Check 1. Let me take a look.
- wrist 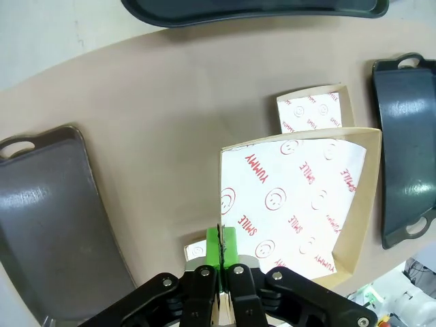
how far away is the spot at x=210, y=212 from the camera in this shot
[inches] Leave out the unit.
14.9
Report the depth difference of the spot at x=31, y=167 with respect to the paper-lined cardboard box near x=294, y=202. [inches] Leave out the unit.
6.3
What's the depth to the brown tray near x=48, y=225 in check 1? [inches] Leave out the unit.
13.6
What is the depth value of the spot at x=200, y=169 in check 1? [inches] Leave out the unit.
14.4
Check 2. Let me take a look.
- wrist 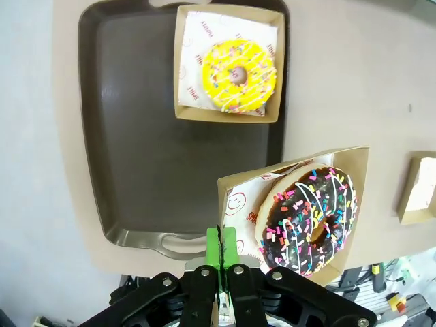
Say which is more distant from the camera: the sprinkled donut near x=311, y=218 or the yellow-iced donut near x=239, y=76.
yellow-iced donut
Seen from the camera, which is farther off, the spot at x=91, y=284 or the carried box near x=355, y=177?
spot at x=91, y=284
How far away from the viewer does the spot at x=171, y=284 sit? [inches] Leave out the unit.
3.7
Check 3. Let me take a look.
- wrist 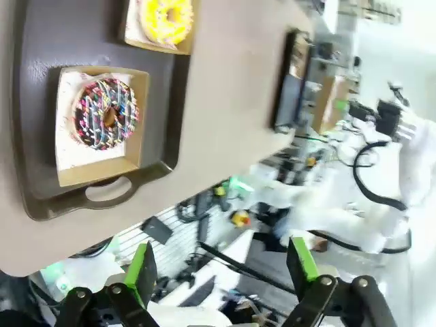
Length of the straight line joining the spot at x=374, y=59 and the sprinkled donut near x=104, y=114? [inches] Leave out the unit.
179.7
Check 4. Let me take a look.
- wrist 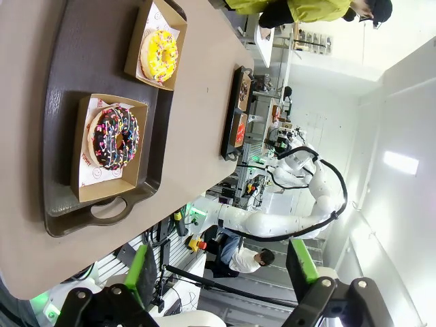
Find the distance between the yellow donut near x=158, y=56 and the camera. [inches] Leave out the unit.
14.8
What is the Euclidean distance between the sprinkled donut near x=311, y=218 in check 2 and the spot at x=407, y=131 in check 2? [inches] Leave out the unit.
13.6
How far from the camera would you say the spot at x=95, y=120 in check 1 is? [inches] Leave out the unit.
13.1
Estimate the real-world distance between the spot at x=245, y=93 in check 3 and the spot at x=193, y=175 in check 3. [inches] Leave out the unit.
10.1
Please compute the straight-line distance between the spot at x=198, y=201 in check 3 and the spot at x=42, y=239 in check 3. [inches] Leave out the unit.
25.0
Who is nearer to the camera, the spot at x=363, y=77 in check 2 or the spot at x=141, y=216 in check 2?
spot at x=363, y=77 in check 2
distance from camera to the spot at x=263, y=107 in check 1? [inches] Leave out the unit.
14.2
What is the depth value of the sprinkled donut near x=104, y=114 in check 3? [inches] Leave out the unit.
11.2
